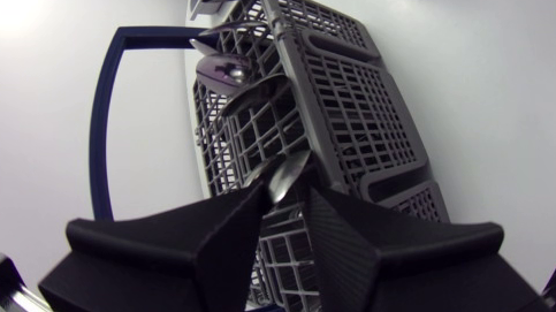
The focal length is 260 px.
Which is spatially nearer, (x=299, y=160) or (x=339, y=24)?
(x=299, y=160)

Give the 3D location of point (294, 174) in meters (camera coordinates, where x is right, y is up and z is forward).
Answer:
(0.007, -0.008, 0.110)

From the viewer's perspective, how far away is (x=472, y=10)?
0.430 feet

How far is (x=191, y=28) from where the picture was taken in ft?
0.610

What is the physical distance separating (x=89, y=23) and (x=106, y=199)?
824 mm

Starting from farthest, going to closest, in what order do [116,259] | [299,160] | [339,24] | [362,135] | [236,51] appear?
[339,24] > [236,51] > [362,135] > [299,160] > [116,259]

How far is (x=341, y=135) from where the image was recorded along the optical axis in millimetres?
132

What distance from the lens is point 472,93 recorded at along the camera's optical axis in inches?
5.76

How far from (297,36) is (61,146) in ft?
2.034

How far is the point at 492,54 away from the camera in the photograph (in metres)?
0.127

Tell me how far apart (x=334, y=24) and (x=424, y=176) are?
0.458 feet

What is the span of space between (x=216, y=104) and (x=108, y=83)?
9.4 centimetres

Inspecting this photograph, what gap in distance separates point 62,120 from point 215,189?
55.4 cm

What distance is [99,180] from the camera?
0.375 ft

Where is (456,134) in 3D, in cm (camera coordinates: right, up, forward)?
(13.2, 1.2, 16.1)

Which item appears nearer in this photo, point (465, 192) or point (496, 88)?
point (496, 88)

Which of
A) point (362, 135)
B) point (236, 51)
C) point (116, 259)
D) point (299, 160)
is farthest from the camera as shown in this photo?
point (236, 51)

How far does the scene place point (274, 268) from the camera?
147 millimetres

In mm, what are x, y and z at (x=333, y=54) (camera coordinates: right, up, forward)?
(36, 65, 158)

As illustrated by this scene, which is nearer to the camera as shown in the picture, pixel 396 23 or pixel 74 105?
pixel 396 23

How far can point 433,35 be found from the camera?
0.163 metres

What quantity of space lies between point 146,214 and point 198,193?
14.3 cm

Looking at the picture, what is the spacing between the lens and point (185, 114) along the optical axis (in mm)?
689
